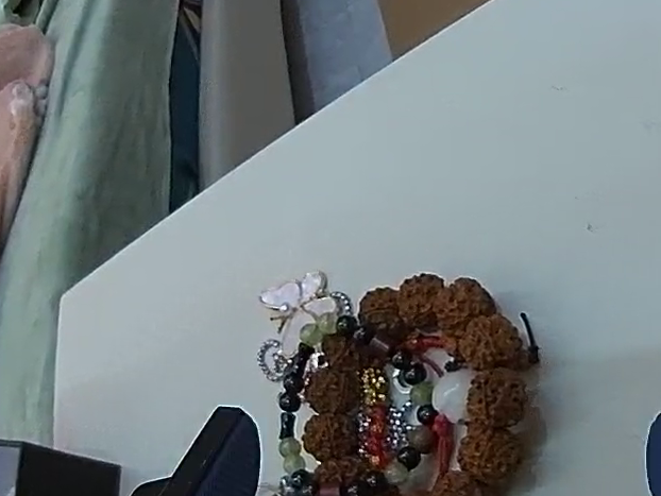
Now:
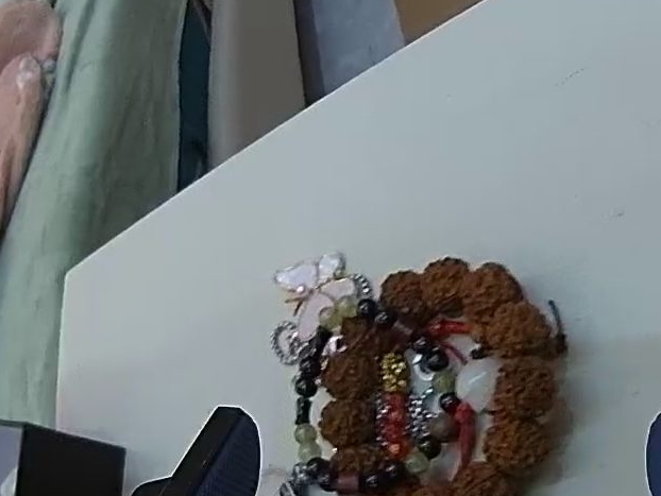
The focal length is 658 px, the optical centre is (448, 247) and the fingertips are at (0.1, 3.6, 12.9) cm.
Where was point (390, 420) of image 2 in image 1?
[371, 432]
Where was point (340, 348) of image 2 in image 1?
[322, 365]
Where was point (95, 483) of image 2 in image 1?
out of view
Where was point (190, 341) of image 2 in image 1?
[181, 359]
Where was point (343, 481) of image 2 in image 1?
[326, 492]
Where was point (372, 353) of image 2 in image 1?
[352, 369]
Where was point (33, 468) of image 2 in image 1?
[31, 486]
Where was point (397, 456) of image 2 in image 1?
[378, 467]
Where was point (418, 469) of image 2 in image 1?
[397, 480]
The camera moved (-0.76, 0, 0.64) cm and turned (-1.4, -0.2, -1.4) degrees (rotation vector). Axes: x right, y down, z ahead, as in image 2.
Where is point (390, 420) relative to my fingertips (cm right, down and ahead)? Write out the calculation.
In image 1: (371, 432)
Lens distortion: too large to triangulate
Depth by eye: about 21.2 cm
Right of the camera = (x - centre x) * depth / focal length = (390 - 448) * 21.2 / 658 = -1.9 cm
Down from the camera = (y - centre y) * depth / focal length = (420 - 247) * 21.2 / 658 = 5.6 cm
Offset = (right, down, depth) - fingertips = (-1.9, 5.6, 21.2) - (0.1, 3.6, 12.9) = (-2.0, 2.0, 8.3) cm
Between the fingers? no
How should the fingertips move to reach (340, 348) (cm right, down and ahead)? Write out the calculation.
In image 1: (322, 365)
Lens distortion: too large to triangulate
Depth by eye: about 22.3 cm
Right of the camera = (x - centre x) * depth / focal length = (340 - 448) * 22.3 / 658 = -3.7 cm
Down from the camera = (y - centre y) * depth / focal length = (348 - 247) * 22.3 / 658 = 3.4 cm
Offset = (right, down, depth) - fingertips = (-3.7, 3.4, 22.3) - (0.1, 3.6, 12.9) = (-3.8, -0.2, 9.4) cm
Between the fingers? no
